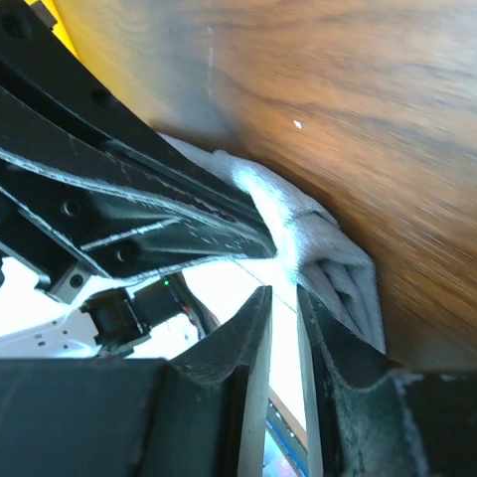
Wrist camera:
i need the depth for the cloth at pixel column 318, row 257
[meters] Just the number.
0.114

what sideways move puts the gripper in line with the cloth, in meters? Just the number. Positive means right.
0.010

